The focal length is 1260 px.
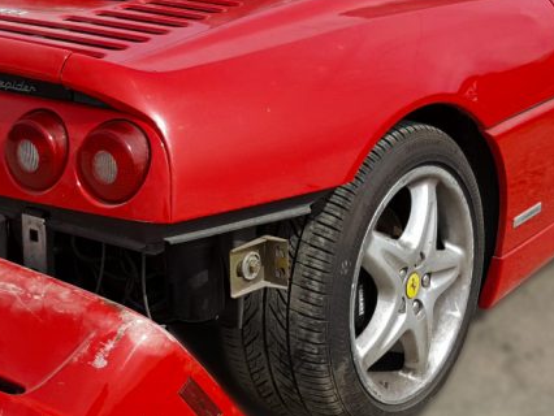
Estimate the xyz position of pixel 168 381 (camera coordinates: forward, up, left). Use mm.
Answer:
(2292, -315, 197)

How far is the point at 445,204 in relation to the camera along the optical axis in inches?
118

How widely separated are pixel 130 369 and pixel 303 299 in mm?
471

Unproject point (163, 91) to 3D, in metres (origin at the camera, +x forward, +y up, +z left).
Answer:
(2.29, 0.21, 0.21)

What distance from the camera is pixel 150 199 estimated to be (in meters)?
2.27

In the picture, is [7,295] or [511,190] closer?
[7,295]

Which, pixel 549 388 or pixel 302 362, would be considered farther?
pixel 549 388

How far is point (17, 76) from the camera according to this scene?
7.87 feet

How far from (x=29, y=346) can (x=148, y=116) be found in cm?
47

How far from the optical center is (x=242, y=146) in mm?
2382

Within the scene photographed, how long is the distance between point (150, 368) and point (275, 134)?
0.51 metres

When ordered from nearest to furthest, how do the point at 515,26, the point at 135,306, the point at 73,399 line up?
the point at 73,399, the point at 135,306, the point at 515,26

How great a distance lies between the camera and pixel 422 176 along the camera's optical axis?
9.24 ft

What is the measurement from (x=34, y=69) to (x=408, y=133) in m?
0.85

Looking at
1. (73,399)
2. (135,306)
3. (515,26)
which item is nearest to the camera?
(73,399)

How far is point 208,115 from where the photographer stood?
2.34m

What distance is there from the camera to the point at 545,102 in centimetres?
316

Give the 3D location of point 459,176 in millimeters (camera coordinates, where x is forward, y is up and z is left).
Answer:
(2935, 74, -417)

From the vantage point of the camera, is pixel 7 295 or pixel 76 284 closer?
pixel 7 295

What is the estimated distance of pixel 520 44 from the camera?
308 cm

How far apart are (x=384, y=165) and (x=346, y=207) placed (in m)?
0.14

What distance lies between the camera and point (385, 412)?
2.85 metres

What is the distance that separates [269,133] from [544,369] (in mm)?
1216
